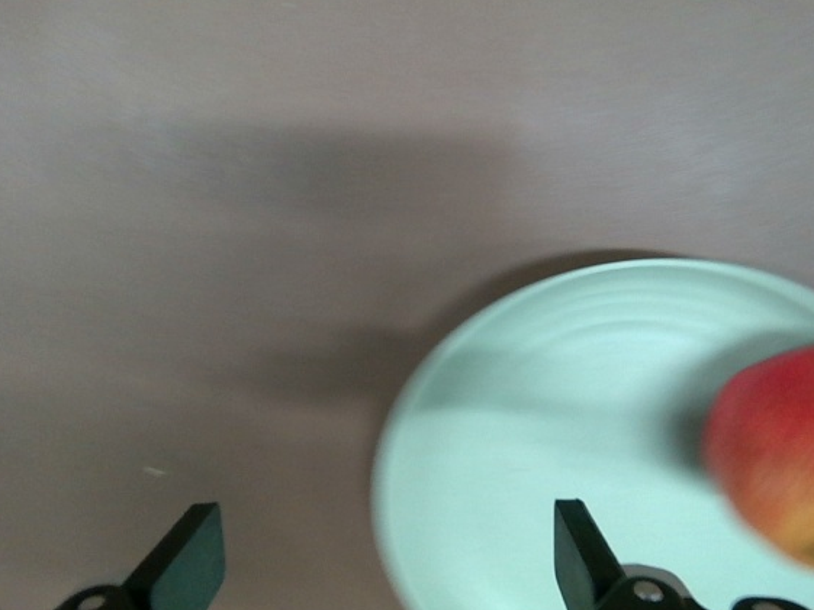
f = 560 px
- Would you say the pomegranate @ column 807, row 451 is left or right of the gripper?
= right
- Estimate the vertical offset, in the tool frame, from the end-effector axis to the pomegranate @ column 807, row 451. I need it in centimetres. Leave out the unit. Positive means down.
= -1.0
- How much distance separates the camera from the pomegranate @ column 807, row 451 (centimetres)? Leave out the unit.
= 18.4
